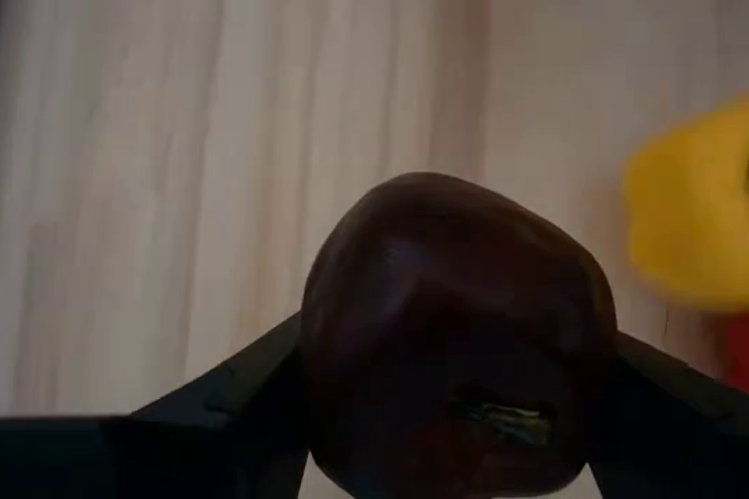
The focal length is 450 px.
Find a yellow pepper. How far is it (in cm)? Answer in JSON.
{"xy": [738, 180], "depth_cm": 13.7}
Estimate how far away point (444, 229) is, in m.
0.07
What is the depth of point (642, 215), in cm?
17.2
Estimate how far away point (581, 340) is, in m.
0.07
